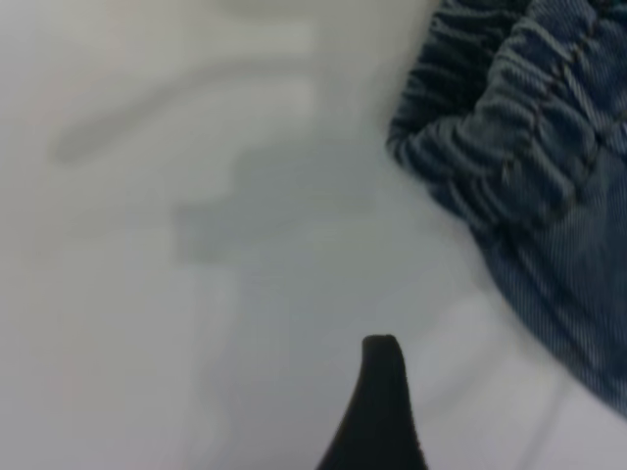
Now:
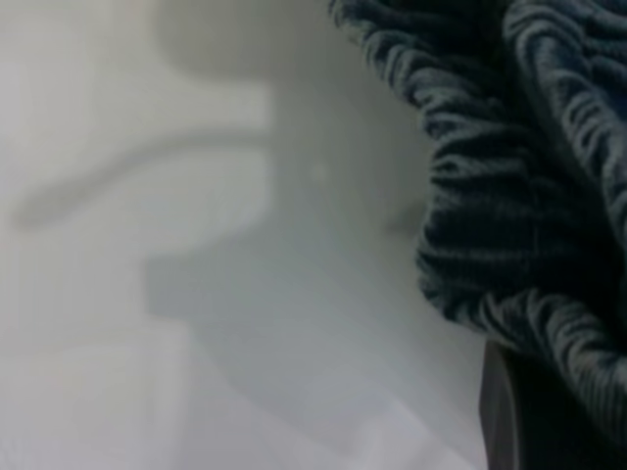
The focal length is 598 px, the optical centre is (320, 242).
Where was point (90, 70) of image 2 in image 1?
out of view
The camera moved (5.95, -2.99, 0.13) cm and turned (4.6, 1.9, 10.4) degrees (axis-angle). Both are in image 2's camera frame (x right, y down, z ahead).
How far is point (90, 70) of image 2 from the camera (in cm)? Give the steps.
Match in image 1: out of view, so can't triangulate
Depth by eye ~ 24.7 cm
